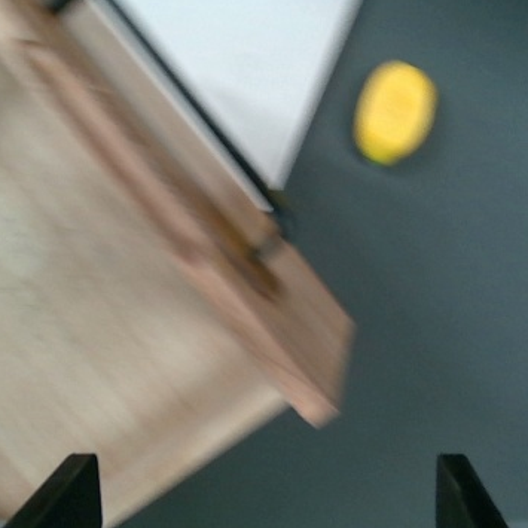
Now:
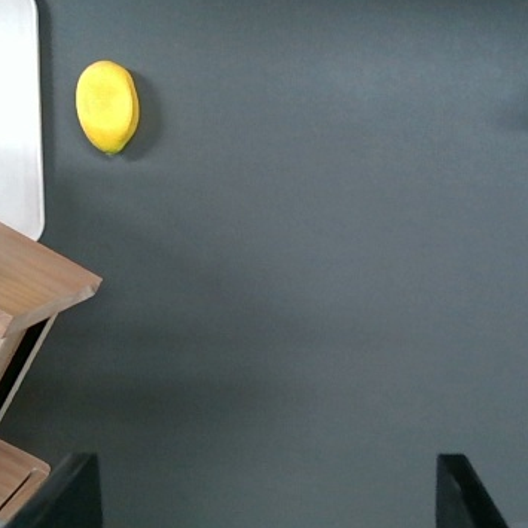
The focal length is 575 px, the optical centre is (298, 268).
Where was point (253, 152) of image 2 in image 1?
[518, 213]
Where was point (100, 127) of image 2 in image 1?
[377, 134]
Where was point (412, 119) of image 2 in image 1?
out of view
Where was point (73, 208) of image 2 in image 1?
[306, 197]
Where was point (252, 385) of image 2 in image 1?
[405, 436]
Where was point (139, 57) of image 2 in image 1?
[443, 70]
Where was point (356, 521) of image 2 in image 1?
out of view
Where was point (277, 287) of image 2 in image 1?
[477, 355]
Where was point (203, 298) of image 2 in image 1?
[396, 334]
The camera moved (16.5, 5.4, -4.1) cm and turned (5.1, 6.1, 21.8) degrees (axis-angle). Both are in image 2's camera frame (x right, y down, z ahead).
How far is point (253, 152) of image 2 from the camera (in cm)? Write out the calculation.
Same point in image 1: (518, 213)
Lens distortion: small
Corrected for the turn = (518, 213) rotated by (-5.1, -6.1, -21.8) degrees = (425, 201)
Shift in x = 425 - 253 = 172 px
Pixels from centre = 425 - 298 = 127 px
Depth = (focal length * move right - pixels from centre * move ahead) / shift = (575 * 16.5 - 127 * (-4.1)) / 172 = (9487.5 - (-520.7)) / 172 = 10008.2 / 172 = 58.2 cm
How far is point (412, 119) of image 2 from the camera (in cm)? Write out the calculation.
Same point in image 1: out of view, so can't triangulate
Depth ≈ 57.7 cm
